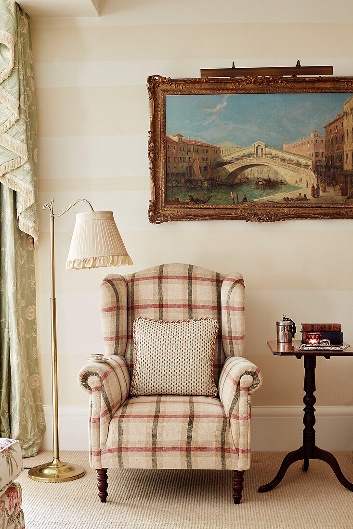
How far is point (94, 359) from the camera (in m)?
2.441
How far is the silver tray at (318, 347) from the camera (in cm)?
237.3
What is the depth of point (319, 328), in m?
2.466
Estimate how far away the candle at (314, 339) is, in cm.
244.9
